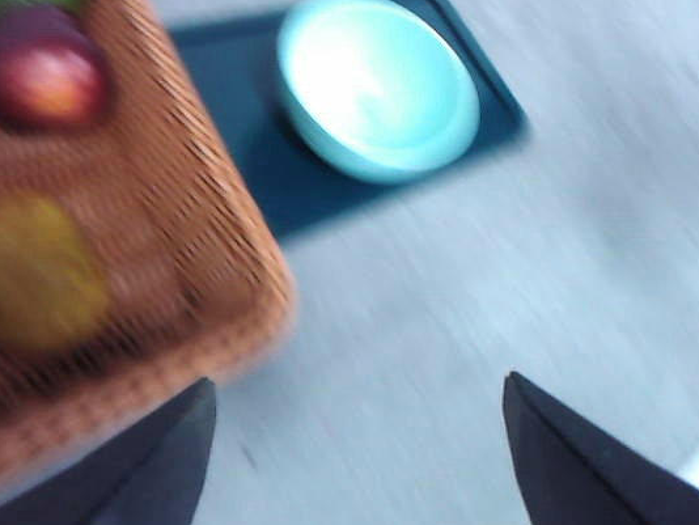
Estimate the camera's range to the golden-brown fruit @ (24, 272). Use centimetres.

24.7 centimetres or so.

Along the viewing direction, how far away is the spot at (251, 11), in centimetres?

Close to 41.5 centimetres.

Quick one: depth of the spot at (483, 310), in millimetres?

Roughly 384 millimetres from the viewpoint.

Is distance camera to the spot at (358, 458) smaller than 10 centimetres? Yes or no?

No

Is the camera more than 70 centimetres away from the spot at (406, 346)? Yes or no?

No

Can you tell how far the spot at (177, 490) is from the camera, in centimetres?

10.3 centimetres from the camera.

